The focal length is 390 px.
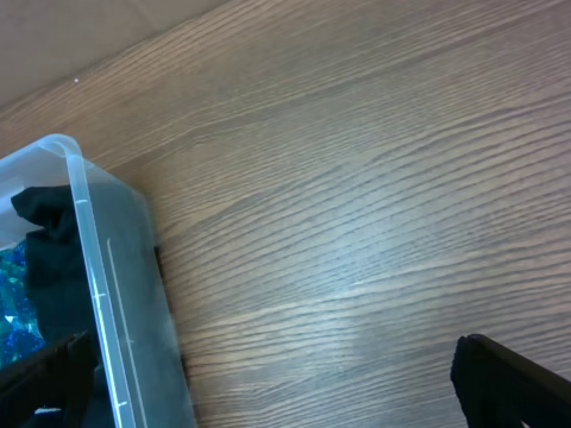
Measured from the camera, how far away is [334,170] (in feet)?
1.326

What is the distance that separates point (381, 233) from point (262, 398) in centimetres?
20.0

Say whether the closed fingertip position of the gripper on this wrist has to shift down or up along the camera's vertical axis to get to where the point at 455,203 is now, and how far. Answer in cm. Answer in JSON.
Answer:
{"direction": "up", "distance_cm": 4.4}

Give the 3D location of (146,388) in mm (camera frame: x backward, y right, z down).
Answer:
(-299, -109, 137)

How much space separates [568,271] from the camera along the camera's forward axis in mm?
337

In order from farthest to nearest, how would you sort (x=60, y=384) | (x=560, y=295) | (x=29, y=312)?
(x=29, y=312)
(x=560, y=295)
(x=60, y=384)

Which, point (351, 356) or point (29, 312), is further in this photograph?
point (29, 312)

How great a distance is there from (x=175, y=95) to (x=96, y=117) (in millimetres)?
115

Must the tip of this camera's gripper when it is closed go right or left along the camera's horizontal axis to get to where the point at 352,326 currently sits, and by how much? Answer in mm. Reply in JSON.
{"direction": "right", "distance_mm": 67}

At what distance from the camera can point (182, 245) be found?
43.0 centimetres

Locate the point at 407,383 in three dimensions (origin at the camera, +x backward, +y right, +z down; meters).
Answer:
(-0.350, 0.110, 0.153)

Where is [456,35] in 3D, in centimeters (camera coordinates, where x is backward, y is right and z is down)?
(-40.0, 17.6, -18.5)

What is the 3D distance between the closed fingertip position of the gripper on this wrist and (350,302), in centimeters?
29.3

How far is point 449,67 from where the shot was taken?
39.6 cm

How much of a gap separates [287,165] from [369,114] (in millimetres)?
101

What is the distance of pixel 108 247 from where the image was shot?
0.317 metres

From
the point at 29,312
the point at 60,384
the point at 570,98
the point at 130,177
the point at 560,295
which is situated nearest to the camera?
the point at 60,384

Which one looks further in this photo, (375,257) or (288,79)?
(288,79)

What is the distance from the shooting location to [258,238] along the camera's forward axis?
0.410m

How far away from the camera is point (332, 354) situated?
1.214 ft

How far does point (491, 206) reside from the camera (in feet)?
1.186

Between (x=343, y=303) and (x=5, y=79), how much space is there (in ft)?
1.720

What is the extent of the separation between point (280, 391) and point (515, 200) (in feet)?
0.936

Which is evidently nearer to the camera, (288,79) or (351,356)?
(351,356)

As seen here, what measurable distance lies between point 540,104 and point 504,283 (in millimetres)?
173

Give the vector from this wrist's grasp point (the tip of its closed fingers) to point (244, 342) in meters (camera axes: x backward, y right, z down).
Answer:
(-0.298, -0.039, 0.097)

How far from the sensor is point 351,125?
409 mm
